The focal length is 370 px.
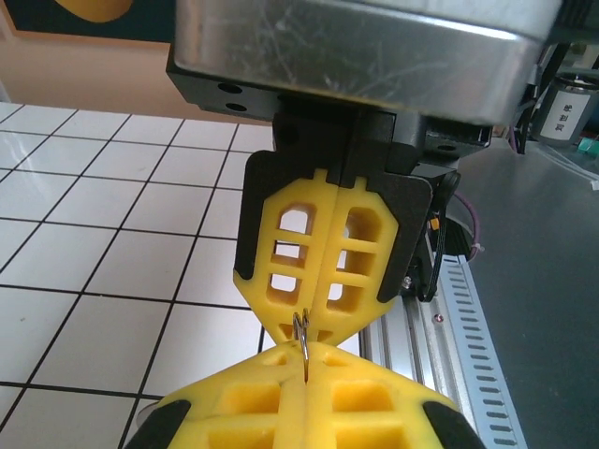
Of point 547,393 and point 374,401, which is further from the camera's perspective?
point 547,393

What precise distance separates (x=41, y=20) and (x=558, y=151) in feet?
3.117

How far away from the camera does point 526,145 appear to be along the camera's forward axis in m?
0.677

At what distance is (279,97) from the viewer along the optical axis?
98mm

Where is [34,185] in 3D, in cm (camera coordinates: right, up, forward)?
(-37.3, 5.8, 51.8)

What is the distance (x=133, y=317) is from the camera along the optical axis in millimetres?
378

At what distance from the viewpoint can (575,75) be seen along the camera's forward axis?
643mm

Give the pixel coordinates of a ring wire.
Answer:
(304, 338)

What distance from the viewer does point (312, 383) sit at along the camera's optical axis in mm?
70

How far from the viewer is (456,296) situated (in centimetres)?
42.3

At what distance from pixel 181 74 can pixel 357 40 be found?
0.067m

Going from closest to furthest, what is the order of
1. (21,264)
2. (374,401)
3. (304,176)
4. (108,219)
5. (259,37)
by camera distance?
(259,37), (374,401), (304,176), (21,264), (108,219)

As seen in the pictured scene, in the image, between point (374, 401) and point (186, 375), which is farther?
point (186, 375)

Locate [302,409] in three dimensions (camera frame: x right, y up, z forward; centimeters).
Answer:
(0.1, -3.1, 6.2)

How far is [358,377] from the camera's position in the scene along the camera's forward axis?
0.237 ft

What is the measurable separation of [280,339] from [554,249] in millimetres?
510

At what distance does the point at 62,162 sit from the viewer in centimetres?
56.1

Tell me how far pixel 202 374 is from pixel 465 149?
0.999ft
